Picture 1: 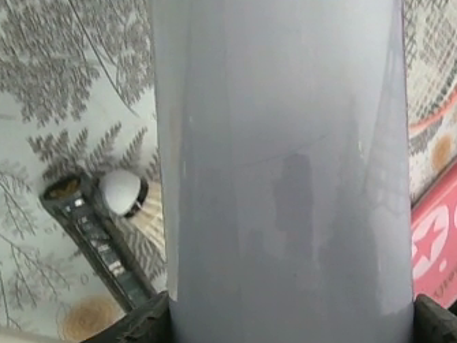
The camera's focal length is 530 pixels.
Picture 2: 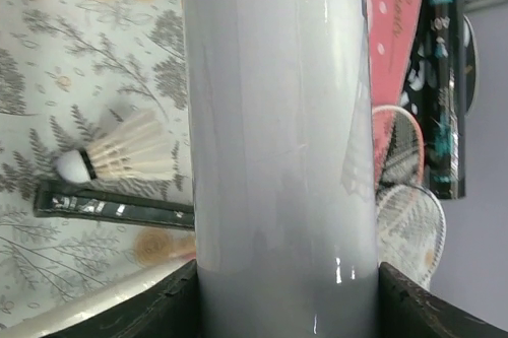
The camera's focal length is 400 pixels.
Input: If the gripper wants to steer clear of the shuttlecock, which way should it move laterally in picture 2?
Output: right
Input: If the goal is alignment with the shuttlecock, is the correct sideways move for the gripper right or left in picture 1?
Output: left
